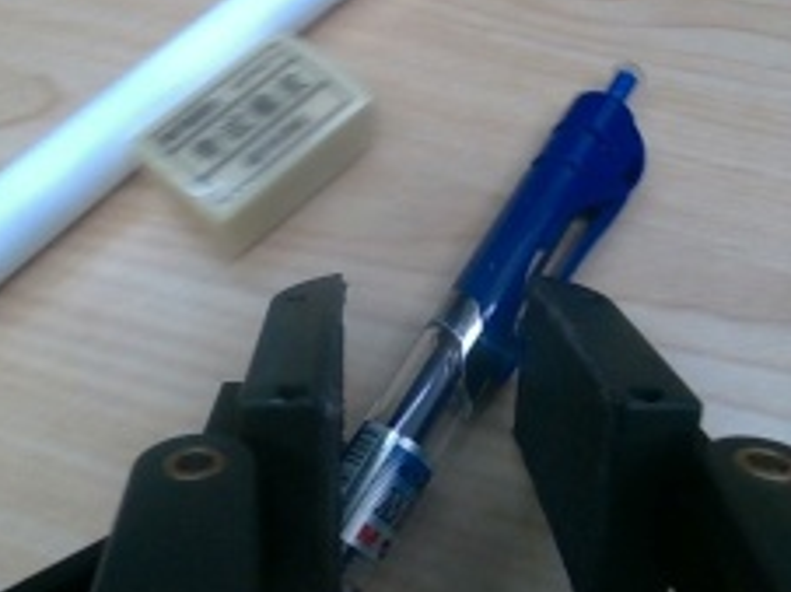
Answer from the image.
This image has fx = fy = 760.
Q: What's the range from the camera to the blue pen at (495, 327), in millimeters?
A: 95 millimeters
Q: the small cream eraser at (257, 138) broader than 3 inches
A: No
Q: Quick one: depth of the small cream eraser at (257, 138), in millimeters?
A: 117 millimeters
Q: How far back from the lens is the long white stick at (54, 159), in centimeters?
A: 11.8 centimeters
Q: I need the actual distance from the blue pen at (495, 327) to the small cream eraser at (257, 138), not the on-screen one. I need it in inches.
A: 1.9 inches
